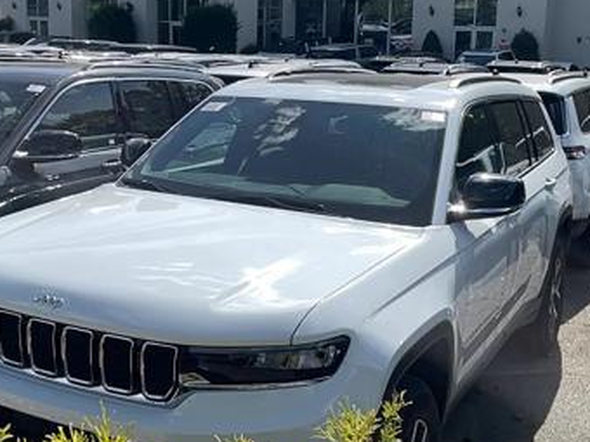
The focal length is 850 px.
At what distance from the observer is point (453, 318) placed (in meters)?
3.58

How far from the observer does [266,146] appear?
14.4 feet

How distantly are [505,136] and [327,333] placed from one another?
2721 millimetres

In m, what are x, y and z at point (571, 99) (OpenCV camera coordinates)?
(2.71, -1.20, 8.53)

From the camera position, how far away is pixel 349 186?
4027mm

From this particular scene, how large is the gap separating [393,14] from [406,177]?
3585 centimetres

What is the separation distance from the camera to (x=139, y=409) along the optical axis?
9.38ft

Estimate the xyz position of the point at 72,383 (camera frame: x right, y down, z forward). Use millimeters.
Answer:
(-791, 578, 3000)

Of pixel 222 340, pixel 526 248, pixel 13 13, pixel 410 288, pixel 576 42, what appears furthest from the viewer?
pixel 13 13

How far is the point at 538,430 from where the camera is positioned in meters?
4.82

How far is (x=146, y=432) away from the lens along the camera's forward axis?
2.80m

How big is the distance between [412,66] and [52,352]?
12250 millimetres

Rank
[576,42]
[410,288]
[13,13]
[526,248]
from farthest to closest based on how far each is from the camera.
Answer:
[13,13] → [576,42] → [526,248] → [410,288]

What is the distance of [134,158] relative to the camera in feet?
16.6

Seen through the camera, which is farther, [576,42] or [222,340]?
[576,42]

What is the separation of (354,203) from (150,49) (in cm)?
1364

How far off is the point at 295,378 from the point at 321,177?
4.80 ft

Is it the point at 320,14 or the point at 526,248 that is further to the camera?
the point at 320,14

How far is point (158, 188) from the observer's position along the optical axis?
4319 mm

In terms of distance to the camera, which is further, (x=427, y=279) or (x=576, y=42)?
(x=576, y=42)

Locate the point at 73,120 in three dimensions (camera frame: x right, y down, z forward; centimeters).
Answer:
(-149, -68, 564)

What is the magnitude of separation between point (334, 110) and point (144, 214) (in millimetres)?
1218

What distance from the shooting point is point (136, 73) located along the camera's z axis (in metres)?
6.32
